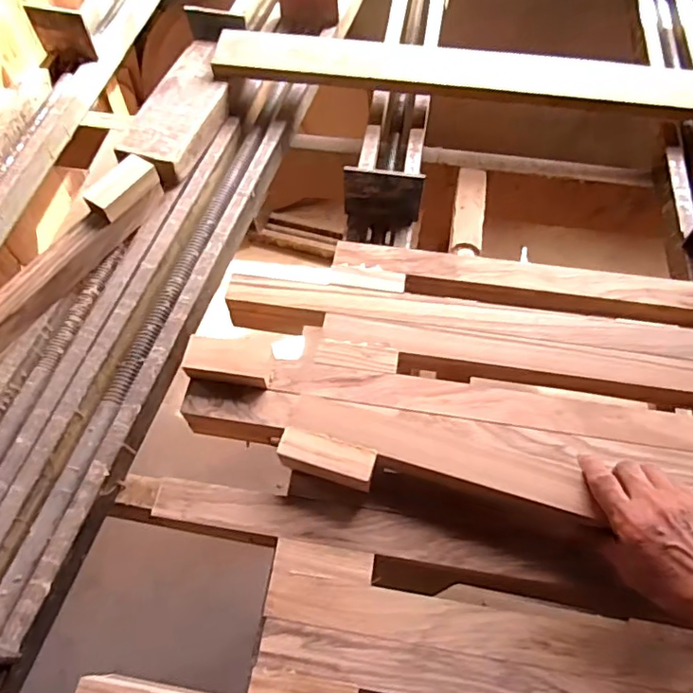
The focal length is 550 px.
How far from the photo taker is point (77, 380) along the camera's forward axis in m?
0.730

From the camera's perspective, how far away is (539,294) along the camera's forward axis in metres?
0.740

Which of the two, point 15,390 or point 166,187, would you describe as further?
point 166,187

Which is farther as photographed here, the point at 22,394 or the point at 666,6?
the point at 666,6

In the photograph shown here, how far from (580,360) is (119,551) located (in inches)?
49.91

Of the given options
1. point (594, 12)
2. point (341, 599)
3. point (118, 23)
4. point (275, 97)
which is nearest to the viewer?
point (341, 599)

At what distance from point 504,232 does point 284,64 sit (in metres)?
1.268

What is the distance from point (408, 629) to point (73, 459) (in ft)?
1.493

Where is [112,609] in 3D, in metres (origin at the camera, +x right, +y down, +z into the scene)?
(-0.600, 0.671, 1.412)

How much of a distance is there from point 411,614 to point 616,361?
38.4cm

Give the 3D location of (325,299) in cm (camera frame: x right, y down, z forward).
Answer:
(-2.8, -6.2, 71.4)

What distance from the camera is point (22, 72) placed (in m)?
1.101

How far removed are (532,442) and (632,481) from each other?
4.88 inches

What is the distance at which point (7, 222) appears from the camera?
90.7cm

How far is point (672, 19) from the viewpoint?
113.5 centimetres

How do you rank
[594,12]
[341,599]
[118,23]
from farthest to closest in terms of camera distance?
[594,12] → [118,23] → [341,599]

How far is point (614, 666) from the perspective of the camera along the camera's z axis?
51.9cm

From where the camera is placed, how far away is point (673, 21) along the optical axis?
1.132 metres

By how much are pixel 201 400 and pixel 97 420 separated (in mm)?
162

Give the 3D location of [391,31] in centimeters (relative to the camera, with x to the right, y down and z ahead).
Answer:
(9.2, -64.6, 111.7)

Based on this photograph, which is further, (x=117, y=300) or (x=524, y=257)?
(x=524, y=257)

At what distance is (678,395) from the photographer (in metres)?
0.665

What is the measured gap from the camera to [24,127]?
1.005 meters
